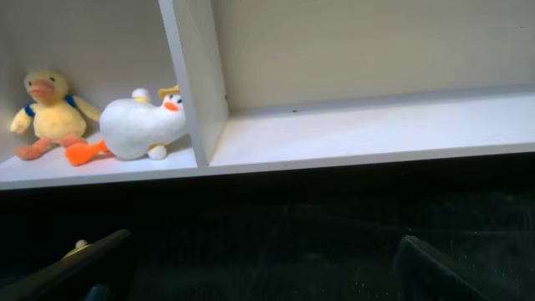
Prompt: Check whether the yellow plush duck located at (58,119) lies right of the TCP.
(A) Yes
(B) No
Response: B

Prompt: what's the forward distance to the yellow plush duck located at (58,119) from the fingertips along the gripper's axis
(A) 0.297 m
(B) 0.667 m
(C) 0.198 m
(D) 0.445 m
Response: A

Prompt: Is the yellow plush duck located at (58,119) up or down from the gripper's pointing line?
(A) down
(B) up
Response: A

